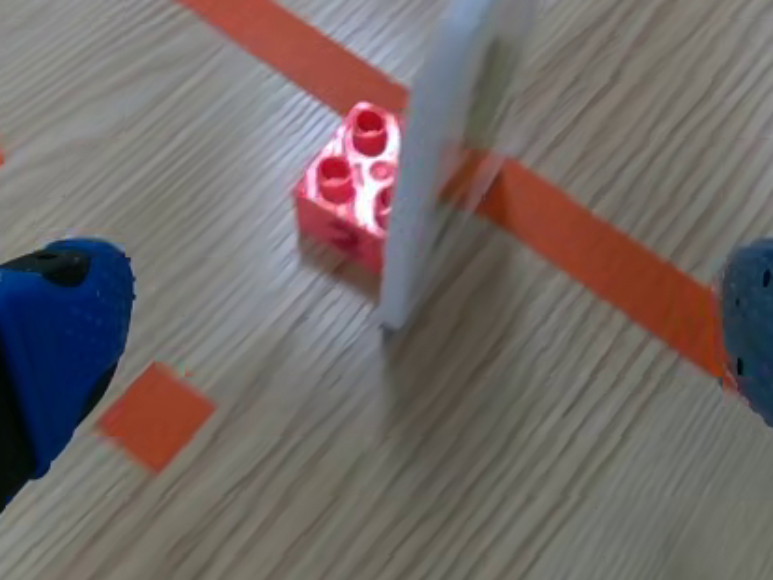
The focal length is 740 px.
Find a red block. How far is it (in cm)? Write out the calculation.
Location: (346, 189)
Edges: (336, 246), (357, 106)
Size in the image = sqrt((357 - 336)^2 + (246 - 106)^2) = 142 px
True size: about 3.5 cm
Depth = focal length * true size / size in the image = 740 * 3.5 / 142 = 18.2 cm
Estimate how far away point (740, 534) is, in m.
0.156
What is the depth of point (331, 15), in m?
0.220
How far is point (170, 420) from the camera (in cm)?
16.6
